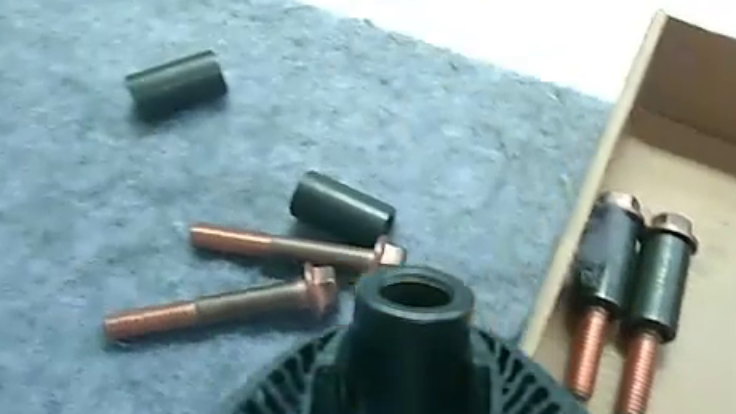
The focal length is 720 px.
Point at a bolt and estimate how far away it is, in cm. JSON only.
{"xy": [314, 293], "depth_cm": 23.1}
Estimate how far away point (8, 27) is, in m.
0.29
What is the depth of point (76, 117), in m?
0.27
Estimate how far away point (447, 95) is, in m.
0.30
